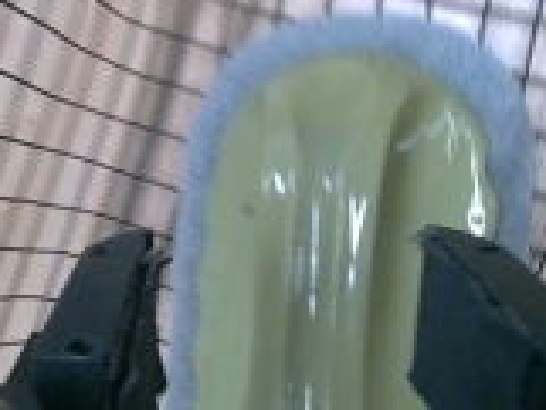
Is the spot at pixel x=473, y=177 less than 6 cm out from the lens? Answer: no
The spot at pixel x=534, y=249 or the spot at pixel x=35, y=194, which one's closer? Answer: the spot at pixel x=534, y=249
How far does the camera sit from the spot at pixel x=127, y=201? Answer: 20.4 cm
Is the gap between the camera and the spot at pixel x=59, y=113 smaller than 10 cm? Answer: no
Which one's further back, the spot at pixel x=242, y=188 or the spot at pixel x=110, y=188? Answer: the spot at pixel x=110, y=188
Distance, the spot at pixel x=127, y=201 to the spot at pixel x=59, y=113? Answer: 3.4 cm
Please compute the straight-line distance between the spot at pixel x=473, y=177 and the spot at pixel x=534, y=249. Answer: 4.3 cm
